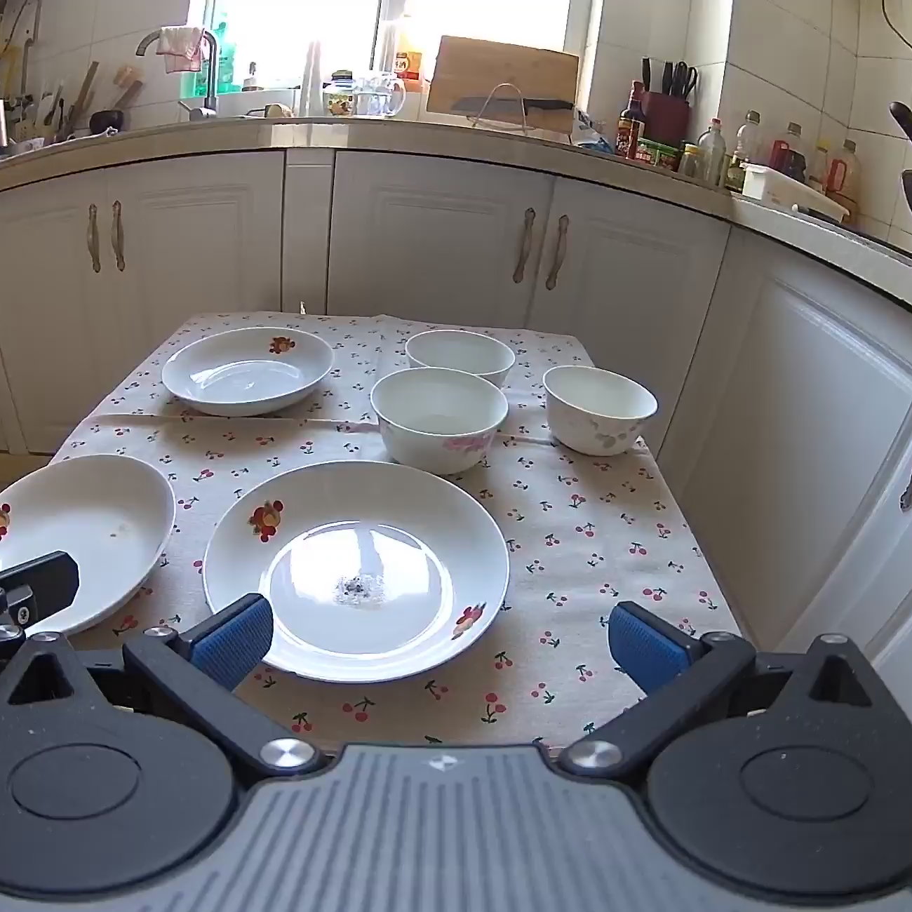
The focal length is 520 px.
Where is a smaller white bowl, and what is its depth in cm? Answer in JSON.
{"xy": [606, 426], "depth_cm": 42.2}
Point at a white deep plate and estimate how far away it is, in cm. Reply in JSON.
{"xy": [380, 568], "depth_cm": 32.5}
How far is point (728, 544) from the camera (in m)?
0.863
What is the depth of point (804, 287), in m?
0.641
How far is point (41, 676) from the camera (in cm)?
6.5
